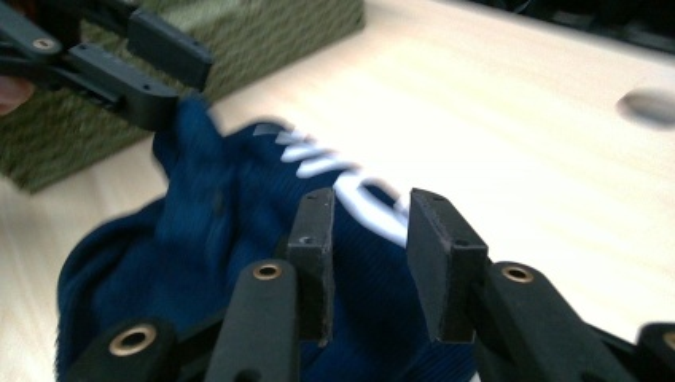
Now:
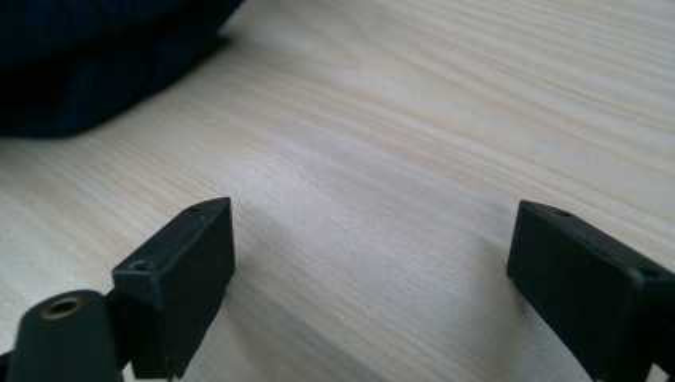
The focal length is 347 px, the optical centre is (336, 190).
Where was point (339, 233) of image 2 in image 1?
out of view
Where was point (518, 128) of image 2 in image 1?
out of view
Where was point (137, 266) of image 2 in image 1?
on the gripper
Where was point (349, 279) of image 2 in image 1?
out of view
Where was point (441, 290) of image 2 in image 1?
out of view
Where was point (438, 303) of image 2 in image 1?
out of view
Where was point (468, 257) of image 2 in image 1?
out of view
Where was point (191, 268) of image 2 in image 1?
on the gripper
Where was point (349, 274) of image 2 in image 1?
out of view
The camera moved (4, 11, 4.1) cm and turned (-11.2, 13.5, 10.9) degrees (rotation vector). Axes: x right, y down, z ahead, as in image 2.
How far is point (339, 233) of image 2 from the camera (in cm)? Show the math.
Same point in image 1: out of view, so can't triangulate
Estimated depth: about 11.0 cm
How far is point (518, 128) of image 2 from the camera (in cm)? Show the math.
Same point in image 1: out of view, so can't triangulate
Estimated depth: about 13.0 cm
